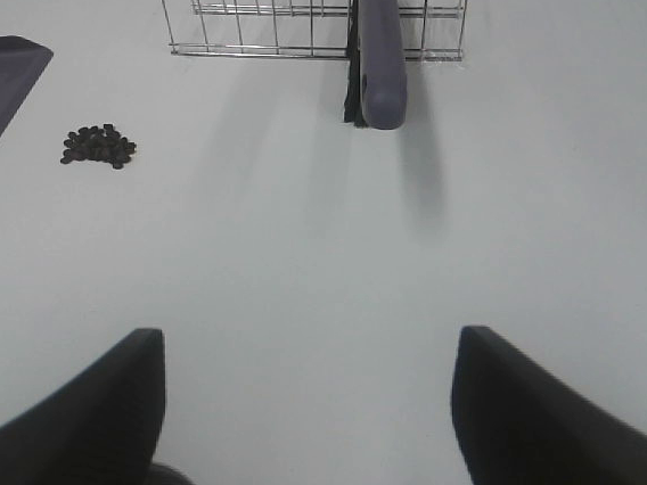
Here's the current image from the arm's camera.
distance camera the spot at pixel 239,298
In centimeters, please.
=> Close to 40 centimeters.
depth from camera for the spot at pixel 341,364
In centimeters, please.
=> I'd estimate 37 centimeters.
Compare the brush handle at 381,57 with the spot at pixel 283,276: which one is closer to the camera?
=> It looks like the brush handle at 381,57 is nearer.
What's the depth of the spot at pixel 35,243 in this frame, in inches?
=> Somewhere near 17 inches.
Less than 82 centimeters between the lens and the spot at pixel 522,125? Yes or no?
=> yes
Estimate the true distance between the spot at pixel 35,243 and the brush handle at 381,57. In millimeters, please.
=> Estimated: 298 millimeters.
